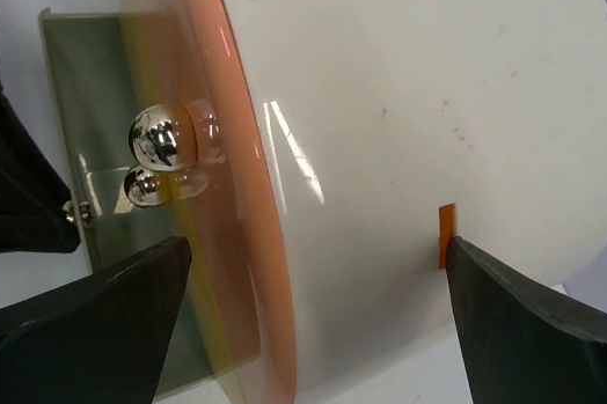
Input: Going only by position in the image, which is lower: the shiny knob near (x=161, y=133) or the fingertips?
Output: The fingertips are lower in the image.
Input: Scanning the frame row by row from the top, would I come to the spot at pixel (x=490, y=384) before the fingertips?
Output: No.
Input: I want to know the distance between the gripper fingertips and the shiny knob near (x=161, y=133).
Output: The gap is 61 millimetres.
